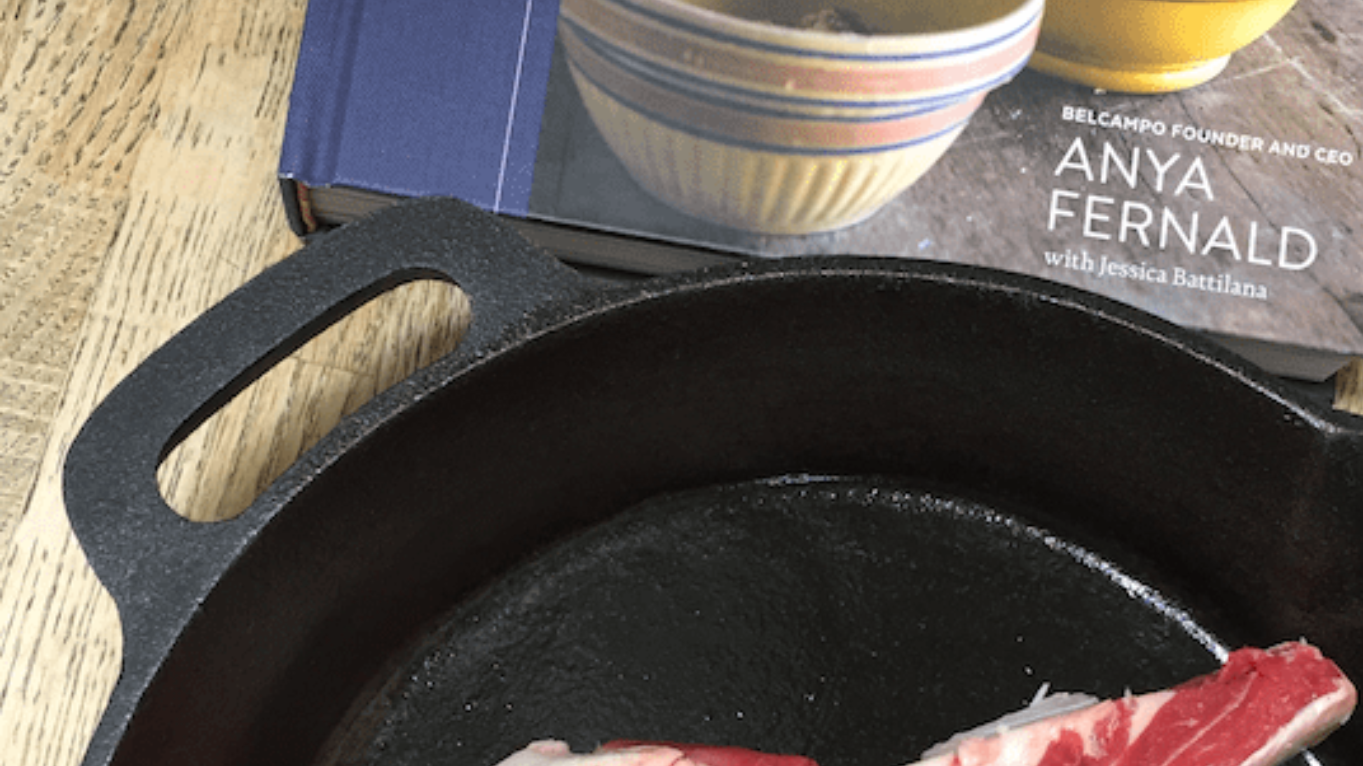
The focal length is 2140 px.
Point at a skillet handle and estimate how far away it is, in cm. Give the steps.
Location: (258, 347)
Opposite edges: (75, 530), (512, 225)
Size in the image = √((512 − 75)² + (530 − 225)²) = 533 px
Physical size ≈ 9.6 cm
Distance = focal length × physical size / size in the image = 2140 × 9.6 / 533 = 38.5 cm
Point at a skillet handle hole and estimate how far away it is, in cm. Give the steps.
Location: (308, 398)
Opposite edges: (166, 502), (456, 288)
Size in the image = √((456 − 166)² + (502 − 288)²) = 360 px
Physical size ≈ 7.5 cm
Distance = focal length × physical size / size in the image = 2140 × 7.5 / 360 = 44.6 cm
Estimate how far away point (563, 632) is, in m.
0.44
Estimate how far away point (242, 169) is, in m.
0.46
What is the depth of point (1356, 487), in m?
0.40
